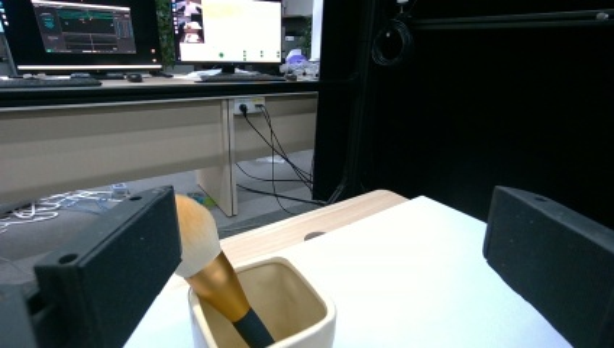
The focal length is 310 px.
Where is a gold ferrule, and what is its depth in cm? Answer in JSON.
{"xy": [213, 283], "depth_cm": 20.4}
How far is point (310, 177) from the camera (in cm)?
207.7
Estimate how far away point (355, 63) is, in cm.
135.9
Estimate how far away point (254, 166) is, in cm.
260.1
